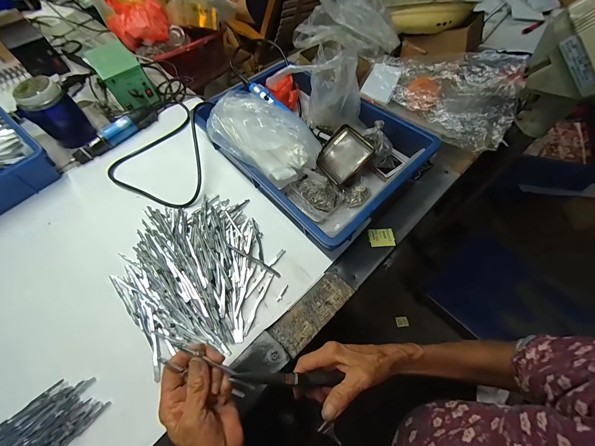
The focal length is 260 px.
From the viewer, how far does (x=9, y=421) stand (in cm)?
34.8

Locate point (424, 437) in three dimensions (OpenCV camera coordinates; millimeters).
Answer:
(141, 239, 290)

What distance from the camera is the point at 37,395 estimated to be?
363 millimetres

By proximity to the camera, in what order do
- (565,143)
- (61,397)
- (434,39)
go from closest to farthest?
(61,397)
(434,39)
(565,143)

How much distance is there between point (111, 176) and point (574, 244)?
5.625ft

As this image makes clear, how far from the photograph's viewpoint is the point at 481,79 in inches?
20.27

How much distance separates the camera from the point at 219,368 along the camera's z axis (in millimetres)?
273

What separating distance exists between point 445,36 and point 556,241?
1.09 meters

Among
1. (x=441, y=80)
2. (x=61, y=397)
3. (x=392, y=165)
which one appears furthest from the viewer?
(x=441, y=80)

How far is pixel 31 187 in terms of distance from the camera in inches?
21.17

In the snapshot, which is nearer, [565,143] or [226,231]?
[226,231]

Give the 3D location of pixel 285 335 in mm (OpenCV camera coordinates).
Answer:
(-18, 170, 394)

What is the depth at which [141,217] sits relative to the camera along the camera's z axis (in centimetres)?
51.5

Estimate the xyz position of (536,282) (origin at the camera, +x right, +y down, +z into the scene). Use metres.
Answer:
(0.843, 0.210, 0.923)

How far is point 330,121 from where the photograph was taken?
22.43 inches

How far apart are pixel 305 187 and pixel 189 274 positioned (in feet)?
0.84

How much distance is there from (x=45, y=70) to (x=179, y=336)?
36.44 inches

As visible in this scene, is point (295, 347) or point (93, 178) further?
point (93, 178)

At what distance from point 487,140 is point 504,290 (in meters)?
0.68

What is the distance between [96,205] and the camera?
0.54 metres

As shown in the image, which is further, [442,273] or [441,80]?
[442,273]

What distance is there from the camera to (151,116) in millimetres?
651

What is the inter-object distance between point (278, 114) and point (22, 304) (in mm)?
522
